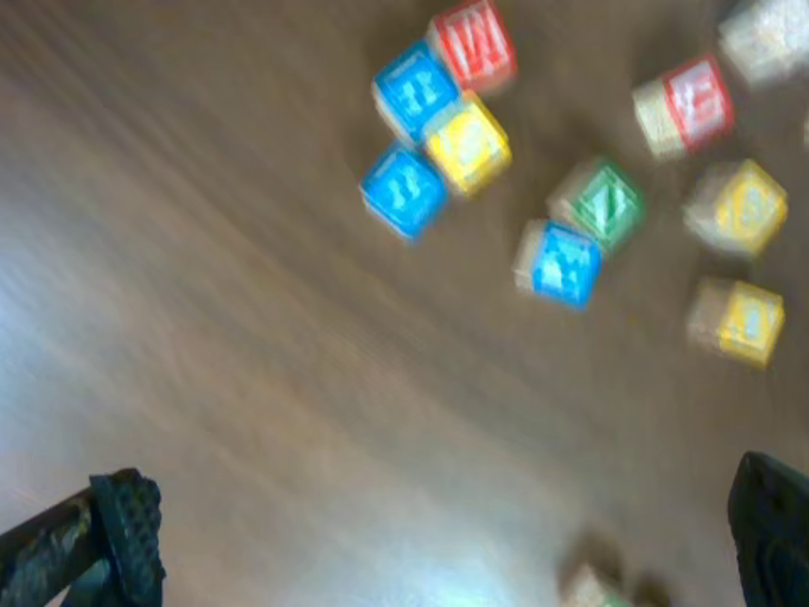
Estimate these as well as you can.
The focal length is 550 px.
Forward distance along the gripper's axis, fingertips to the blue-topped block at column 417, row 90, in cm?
20.2 cm in the pointing direction.
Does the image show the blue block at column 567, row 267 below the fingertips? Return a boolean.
False.
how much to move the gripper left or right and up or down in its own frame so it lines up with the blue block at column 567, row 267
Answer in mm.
Go 70 mm to the right and 32 mm down.
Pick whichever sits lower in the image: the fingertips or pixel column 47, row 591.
Pixel column 47, row 591 is lower in the image.
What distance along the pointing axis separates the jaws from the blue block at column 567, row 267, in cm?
Close to 18.5 cm.
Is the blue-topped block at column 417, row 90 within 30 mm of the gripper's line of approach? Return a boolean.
false
